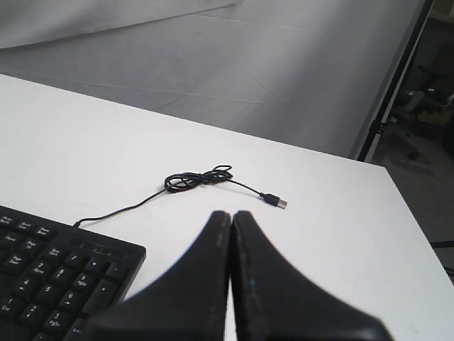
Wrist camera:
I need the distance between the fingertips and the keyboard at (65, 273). Distance is 21.9 cm.
